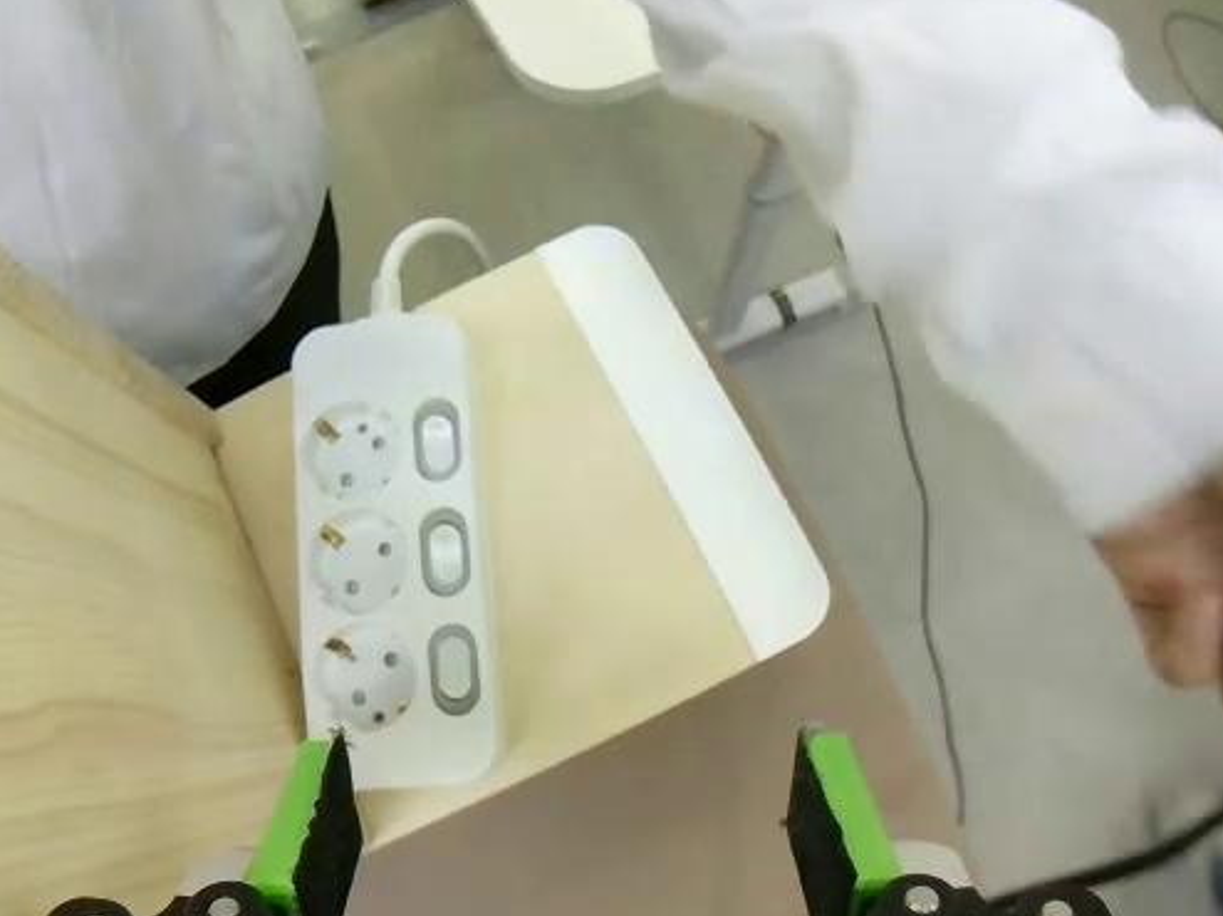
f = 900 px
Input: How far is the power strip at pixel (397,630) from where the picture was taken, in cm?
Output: 31.3 cm
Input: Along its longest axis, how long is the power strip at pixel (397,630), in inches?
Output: 6.8 in
